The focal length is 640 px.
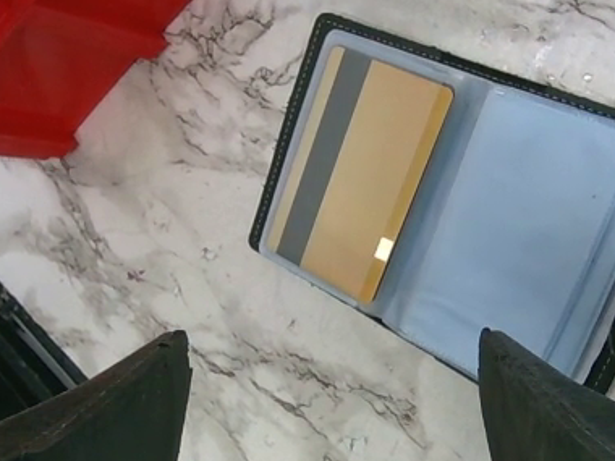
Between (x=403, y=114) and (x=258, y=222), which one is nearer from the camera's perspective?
(x=403, y=114)

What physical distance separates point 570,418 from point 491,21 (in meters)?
0.172

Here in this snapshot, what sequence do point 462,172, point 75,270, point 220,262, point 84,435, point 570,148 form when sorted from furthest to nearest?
point 75,270, point 220,262, point 462,172, point 570,148, point 84,435

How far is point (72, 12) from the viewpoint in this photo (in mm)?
273

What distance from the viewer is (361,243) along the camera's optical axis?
240mm

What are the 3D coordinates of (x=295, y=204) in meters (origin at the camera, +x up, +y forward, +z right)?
(0.010, 0.259, -0.005)

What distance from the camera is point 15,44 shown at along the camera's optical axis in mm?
277

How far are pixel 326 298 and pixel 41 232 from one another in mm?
218

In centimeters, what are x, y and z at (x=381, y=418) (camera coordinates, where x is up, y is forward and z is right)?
(-7.6, 25.2, 3.0)

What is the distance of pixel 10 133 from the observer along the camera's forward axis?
331mm

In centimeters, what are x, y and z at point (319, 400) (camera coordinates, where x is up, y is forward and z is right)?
(-7.3, 27.1, 0.5)

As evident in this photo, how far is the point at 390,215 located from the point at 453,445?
0.090 m

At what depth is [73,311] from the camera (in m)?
0.382

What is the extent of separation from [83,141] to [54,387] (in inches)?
5.99

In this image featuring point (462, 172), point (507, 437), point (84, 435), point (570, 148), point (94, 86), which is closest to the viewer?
point (84, 435)

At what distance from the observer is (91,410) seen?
0.099 metres

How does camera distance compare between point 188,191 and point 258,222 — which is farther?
point 188,191

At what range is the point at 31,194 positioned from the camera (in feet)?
1.332

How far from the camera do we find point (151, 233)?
337 mm

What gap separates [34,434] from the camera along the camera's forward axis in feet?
0.291

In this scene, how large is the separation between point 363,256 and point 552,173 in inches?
2.98

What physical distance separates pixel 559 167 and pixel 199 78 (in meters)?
0.182

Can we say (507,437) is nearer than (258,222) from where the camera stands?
Yes
